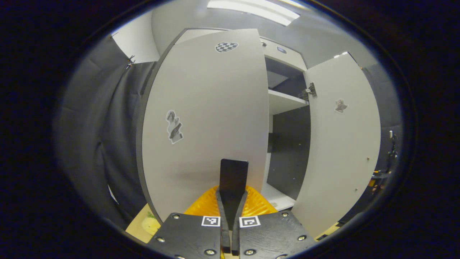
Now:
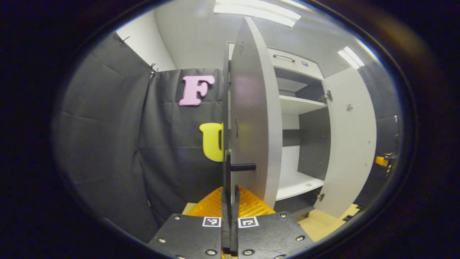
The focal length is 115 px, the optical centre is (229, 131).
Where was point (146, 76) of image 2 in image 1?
[122, 68]
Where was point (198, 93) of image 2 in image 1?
hidden
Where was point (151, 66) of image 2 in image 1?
[130, 58]
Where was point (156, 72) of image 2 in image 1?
[132, 64]
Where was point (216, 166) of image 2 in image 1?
hidden
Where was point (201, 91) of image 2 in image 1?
hidden
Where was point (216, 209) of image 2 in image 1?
on the gripper
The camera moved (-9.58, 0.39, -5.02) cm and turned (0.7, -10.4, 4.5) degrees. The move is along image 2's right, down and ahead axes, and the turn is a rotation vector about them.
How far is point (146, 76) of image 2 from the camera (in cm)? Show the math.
In image 1: (122, 68)
Lens distortion: too large to triangulate
Depth by eye ~ 50.4 cm
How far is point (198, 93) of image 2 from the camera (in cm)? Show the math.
In image 1: hidden, so can't triangulate
Depth by eye ~ 62.0 cm
